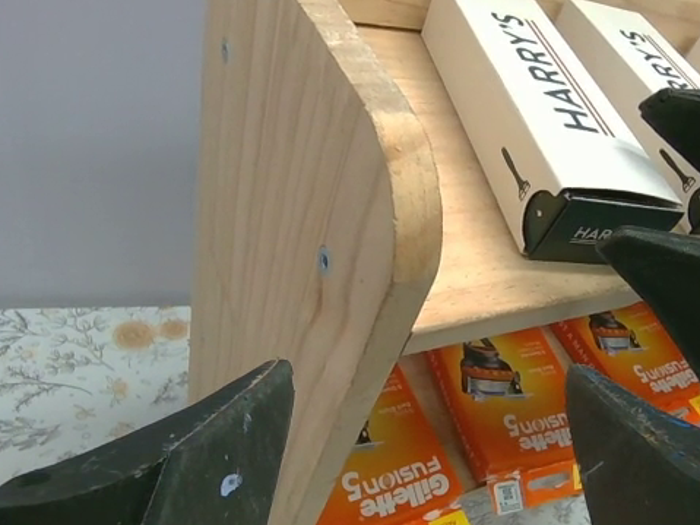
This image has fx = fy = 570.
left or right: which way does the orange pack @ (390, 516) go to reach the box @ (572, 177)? Right
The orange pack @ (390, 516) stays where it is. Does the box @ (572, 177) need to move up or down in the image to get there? Down
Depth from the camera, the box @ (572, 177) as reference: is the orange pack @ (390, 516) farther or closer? Farther
